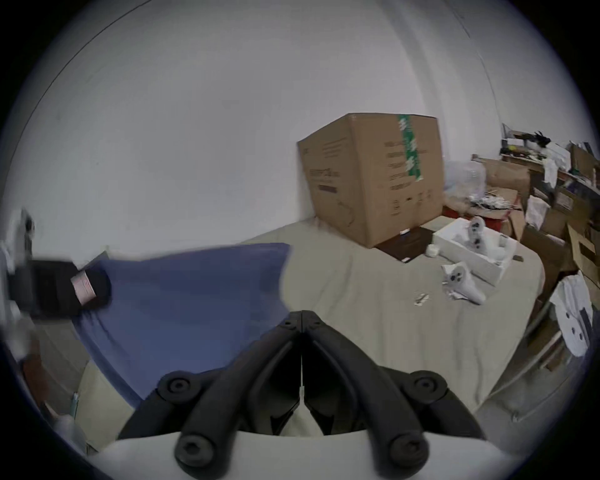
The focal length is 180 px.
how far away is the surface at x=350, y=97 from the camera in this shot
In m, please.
0.971 metres

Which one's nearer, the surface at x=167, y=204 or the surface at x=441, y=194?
the surface at x=441, y=194

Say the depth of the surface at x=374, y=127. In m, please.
0.495 metres

